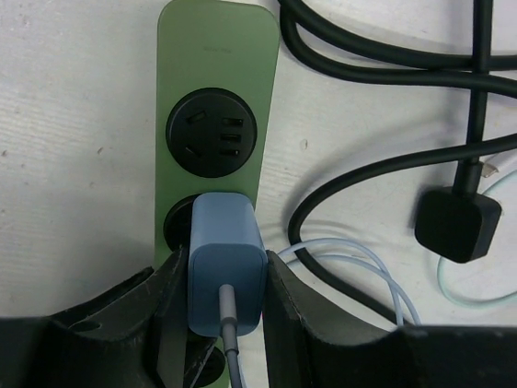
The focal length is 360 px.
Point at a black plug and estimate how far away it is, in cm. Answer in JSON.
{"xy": [458, 218], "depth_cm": 18.2}
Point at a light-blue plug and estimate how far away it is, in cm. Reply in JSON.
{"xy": [227, 252], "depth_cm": 12.4}
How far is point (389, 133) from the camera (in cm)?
18.7
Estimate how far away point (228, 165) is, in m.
0.152
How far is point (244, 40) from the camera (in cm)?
13.4
